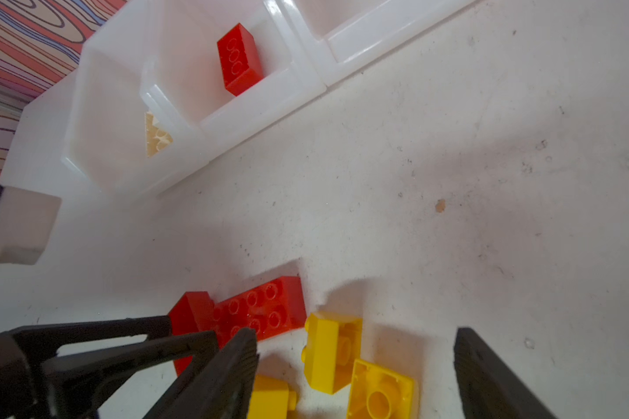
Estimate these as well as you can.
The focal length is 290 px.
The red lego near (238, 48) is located 27 cm from the end effector's fingertips.
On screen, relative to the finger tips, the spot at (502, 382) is lower.
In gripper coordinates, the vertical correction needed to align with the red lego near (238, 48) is 6 cm up.
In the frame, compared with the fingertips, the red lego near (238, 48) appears higher.
